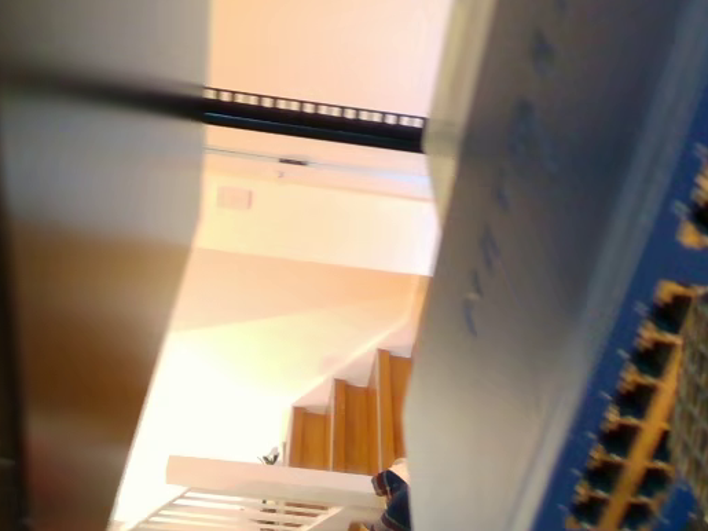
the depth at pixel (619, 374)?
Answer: Pixel (619, 374) sits about 22.2cm away.
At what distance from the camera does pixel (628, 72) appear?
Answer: Around 21.7cm.
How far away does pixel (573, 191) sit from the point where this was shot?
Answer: It's 24.9cm away.
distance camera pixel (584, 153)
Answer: The depth is 24.3cm.
